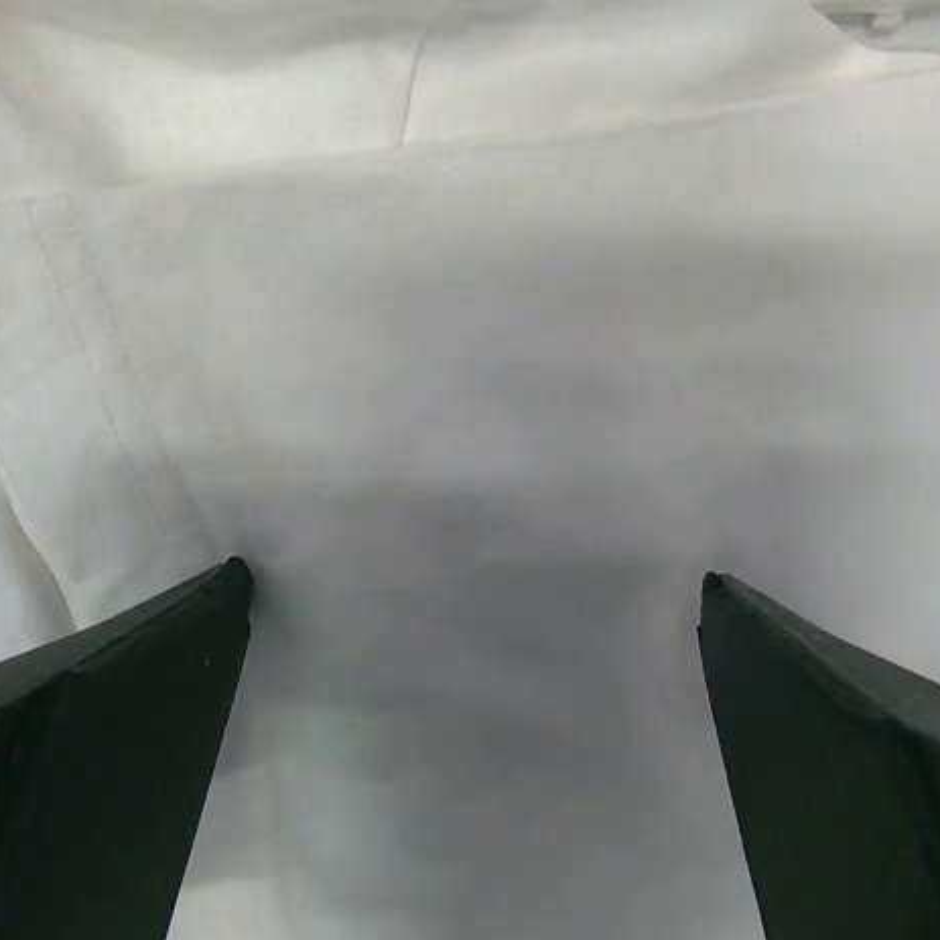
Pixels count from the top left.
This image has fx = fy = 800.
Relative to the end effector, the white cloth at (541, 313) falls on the right.
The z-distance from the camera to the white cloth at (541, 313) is six inches.
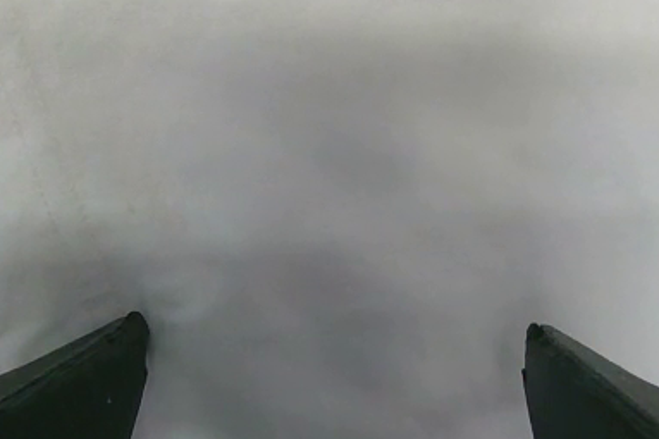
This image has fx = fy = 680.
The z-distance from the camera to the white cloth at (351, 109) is six inches.
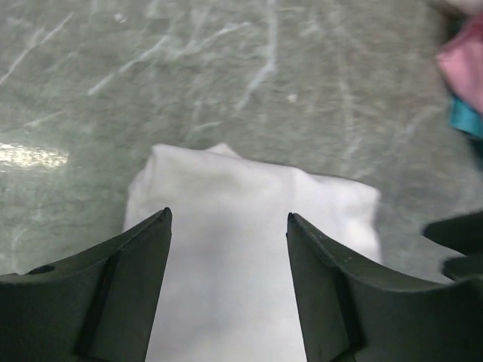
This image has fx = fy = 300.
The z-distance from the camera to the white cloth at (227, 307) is nine inches.
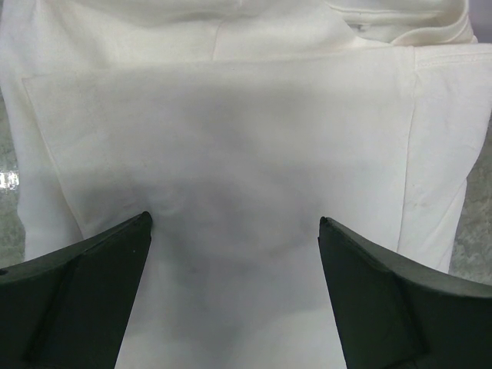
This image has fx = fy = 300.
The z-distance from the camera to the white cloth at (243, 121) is seven inches.
